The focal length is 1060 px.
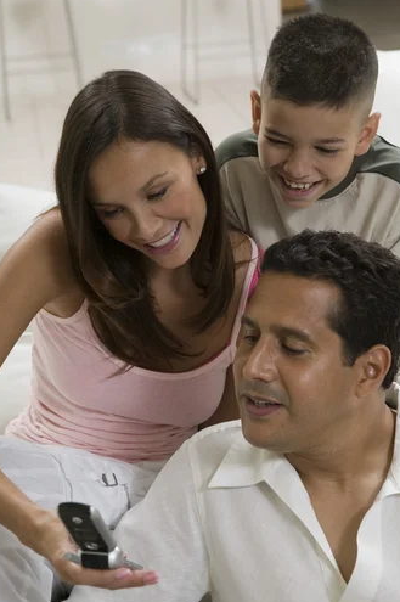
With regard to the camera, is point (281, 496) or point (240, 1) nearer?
point (281, 496)

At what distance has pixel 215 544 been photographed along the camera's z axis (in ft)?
5.10

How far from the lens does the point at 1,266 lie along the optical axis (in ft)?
5.66

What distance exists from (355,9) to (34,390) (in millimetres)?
5753

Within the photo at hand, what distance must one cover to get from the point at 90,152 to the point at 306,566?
2.26ft

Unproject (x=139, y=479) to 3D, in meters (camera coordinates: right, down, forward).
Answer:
(-0.11, 0.31, 1.85)

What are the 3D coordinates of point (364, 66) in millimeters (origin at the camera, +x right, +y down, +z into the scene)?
(296, -423, 1923)

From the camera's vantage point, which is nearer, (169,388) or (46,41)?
(169,388)

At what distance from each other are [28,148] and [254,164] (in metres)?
3.51

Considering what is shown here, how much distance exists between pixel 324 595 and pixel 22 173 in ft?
12.6

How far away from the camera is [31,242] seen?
173 centimetres

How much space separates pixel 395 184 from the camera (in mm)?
1995

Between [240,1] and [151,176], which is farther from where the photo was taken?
[240,1]

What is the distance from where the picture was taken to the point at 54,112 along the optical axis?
589cm

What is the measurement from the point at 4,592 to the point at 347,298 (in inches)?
25.2

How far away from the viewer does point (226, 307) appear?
1.88 metres

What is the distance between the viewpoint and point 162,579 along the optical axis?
61.2 inches

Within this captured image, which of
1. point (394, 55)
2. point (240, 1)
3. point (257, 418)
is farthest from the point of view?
point (240, 1)

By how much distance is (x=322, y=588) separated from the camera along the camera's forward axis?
1484mm

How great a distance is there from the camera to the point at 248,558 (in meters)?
1.53

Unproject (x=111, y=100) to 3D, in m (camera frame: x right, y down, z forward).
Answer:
(-0.14, -0.31, 1.64)

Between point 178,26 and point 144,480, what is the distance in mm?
4771

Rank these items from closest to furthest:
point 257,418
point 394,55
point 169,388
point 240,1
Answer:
point 257,418, point 169,388, point 394,55, point 240,1
